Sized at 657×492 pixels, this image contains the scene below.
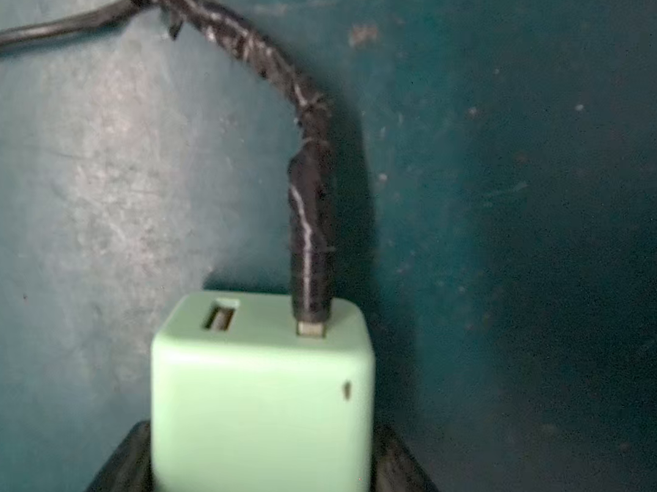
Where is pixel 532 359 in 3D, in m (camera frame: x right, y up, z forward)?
(0.045, -0.024, 0.108)

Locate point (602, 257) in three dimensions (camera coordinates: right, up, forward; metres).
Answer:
(0.059, -0.002, 0.105)

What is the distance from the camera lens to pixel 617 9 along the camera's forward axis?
0.312ft

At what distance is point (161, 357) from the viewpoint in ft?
0.243

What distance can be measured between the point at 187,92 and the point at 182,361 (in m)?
0.056

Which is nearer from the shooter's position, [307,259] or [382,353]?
[307,259]

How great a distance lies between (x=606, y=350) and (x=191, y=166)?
0.336 feet

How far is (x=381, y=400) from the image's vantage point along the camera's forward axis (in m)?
0.107

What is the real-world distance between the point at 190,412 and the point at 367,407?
3.3 cm

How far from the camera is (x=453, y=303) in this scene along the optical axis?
0.340 feet

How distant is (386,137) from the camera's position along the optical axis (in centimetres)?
9.5

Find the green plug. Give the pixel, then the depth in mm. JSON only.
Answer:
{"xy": [256, 363], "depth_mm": 76}

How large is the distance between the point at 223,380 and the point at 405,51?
7.4cm

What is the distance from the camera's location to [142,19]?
85 millimetres

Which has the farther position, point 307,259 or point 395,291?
point 395,291

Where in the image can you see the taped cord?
(308, 211)

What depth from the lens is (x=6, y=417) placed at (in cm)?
9.9

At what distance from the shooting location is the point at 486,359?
4.20 inches
